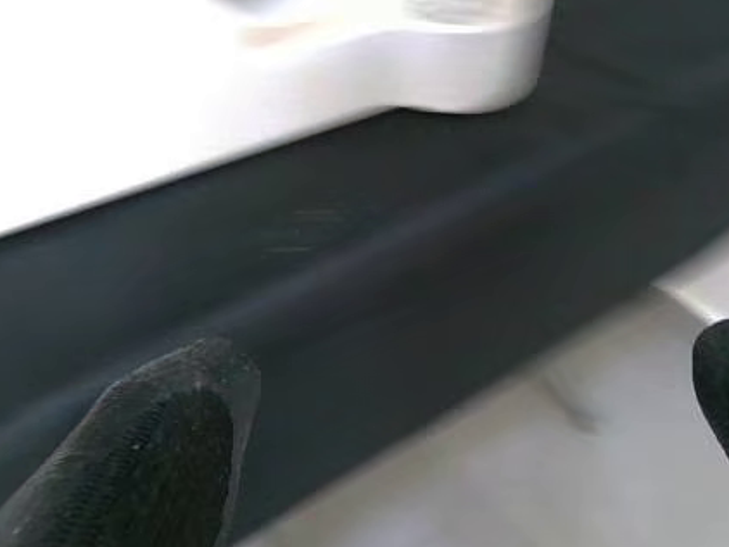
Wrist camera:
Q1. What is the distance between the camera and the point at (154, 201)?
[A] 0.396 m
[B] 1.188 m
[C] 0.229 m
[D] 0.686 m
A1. [C]

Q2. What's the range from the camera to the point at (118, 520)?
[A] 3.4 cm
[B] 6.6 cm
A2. [B]

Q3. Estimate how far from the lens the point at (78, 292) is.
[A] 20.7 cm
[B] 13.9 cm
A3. [A]

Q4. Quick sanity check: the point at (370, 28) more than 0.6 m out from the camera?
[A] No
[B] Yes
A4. [A]

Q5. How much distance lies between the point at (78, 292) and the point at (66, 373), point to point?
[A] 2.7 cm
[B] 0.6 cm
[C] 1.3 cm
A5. [A]

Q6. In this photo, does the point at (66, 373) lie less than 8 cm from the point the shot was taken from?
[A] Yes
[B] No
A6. [B]

